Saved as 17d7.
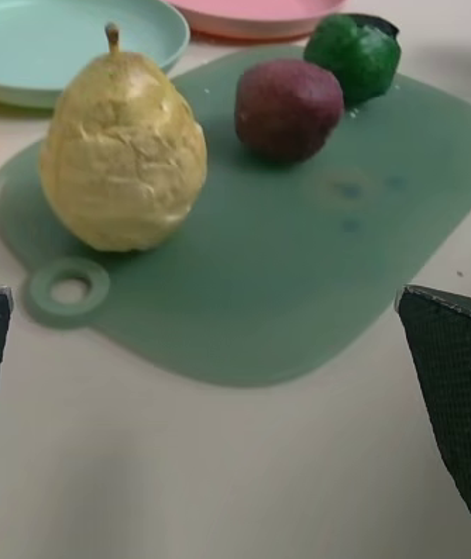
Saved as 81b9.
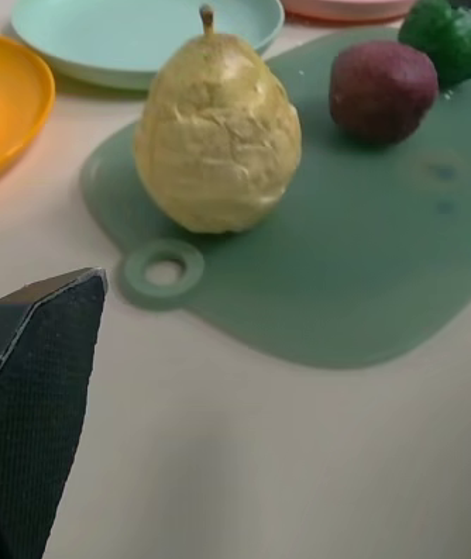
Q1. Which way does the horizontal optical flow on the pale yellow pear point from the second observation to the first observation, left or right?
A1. left

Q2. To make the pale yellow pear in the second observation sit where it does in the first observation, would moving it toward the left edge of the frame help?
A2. yes

